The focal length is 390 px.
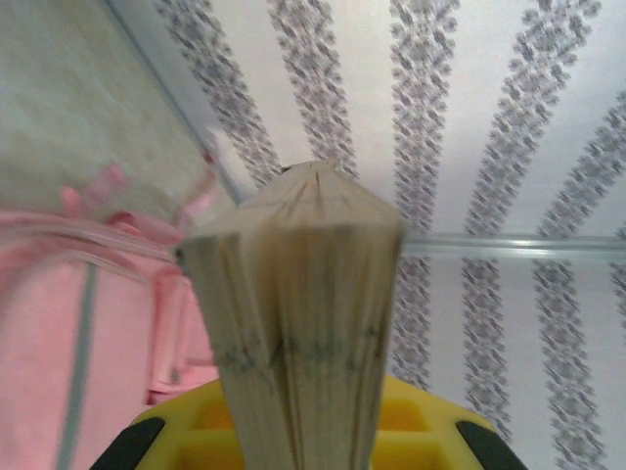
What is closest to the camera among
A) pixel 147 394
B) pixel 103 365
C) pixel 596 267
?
pixel 103 365

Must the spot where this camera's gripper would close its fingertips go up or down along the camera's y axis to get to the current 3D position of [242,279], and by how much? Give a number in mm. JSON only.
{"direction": "up", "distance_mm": 29}

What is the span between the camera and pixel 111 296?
30.1cm

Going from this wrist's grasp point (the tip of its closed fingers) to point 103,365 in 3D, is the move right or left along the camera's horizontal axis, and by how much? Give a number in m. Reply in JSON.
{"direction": "left", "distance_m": 0.151}

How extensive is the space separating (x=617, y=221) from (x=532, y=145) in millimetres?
291

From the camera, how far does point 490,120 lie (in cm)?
52.8

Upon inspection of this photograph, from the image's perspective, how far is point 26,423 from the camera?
0.738 ft

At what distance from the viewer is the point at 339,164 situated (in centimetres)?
66.2

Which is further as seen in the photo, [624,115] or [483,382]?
[483,382]

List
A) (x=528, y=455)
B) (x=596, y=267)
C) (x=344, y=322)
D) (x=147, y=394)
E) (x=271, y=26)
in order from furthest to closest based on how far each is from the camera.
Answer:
(x=596, y=267) → (x=528, y=455) → (x=271, y=26) → (x=147, y=394) → (x=344, y=322)

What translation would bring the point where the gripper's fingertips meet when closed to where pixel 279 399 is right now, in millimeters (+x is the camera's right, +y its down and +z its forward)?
(-5, -11, -39)

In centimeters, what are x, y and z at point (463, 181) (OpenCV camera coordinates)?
(26.7, -9.6, 65.4)

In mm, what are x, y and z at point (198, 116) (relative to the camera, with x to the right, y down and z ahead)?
(-167, -189, 592)

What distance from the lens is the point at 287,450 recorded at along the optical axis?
0.06 metres

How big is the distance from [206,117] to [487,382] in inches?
26.39

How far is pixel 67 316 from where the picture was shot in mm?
258

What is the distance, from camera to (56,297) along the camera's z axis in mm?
252

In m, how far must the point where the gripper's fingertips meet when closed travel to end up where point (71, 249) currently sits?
0.26

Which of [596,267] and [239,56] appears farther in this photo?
[596,267]

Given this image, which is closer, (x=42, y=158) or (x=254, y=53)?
(x=42, y=158)

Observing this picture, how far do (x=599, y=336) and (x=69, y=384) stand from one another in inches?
32.33

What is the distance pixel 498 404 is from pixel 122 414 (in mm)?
635

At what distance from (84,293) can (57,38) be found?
257 millimetres

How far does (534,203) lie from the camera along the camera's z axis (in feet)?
2.23

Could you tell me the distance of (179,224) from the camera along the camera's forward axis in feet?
1.86

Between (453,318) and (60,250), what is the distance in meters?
0.69

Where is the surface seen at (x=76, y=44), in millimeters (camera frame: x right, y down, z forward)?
(-231, -195, 383)
